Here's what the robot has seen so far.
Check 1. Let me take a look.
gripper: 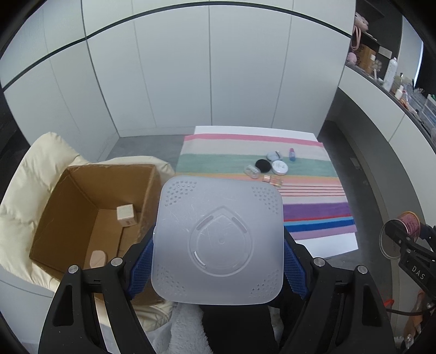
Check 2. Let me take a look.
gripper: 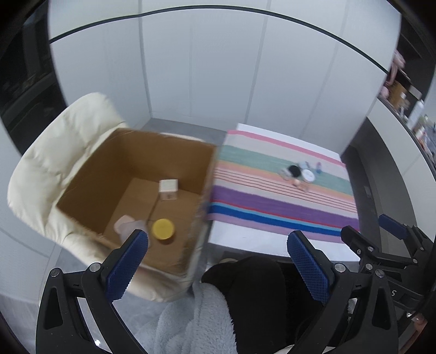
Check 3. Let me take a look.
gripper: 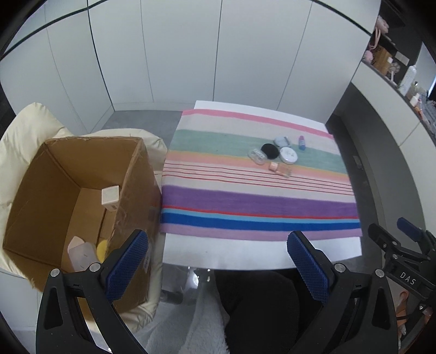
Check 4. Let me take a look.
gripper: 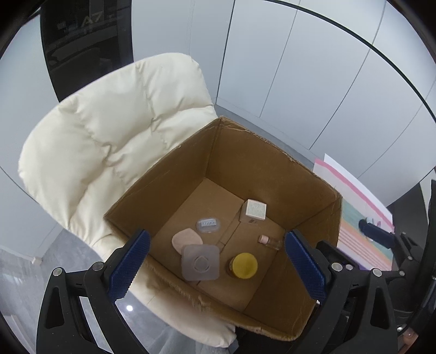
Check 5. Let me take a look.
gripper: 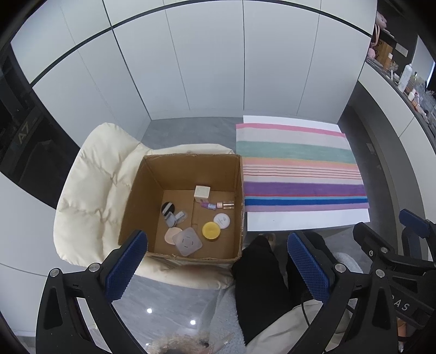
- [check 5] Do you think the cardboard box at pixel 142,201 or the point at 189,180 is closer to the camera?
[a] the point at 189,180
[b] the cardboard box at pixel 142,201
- b
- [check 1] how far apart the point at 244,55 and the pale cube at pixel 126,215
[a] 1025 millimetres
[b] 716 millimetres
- a
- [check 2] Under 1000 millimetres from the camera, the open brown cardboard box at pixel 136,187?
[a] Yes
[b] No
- a
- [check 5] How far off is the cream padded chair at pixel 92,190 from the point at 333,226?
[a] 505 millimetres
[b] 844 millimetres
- b
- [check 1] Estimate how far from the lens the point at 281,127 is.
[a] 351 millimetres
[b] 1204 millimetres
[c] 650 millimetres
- b
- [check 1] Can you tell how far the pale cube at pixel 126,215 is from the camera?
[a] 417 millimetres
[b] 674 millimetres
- a
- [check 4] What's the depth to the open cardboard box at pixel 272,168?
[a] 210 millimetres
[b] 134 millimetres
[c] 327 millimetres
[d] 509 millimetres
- c
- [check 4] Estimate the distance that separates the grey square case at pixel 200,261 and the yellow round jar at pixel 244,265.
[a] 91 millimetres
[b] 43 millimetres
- a
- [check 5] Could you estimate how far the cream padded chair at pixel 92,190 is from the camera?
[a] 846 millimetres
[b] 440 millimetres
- b
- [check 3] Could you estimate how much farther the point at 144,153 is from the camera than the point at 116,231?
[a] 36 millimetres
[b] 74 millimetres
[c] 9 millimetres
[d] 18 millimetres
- b
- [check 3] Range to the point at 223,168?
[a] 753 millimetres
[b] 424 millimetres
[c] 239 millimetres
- b
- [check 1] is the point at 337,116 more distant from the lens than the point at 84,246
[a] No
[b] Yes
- b
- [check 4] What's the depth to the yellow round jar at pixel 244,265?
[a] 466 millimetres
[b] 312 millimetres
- b
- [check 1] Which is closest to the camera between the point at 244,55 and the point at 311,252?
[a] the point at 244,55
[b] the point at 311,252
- b
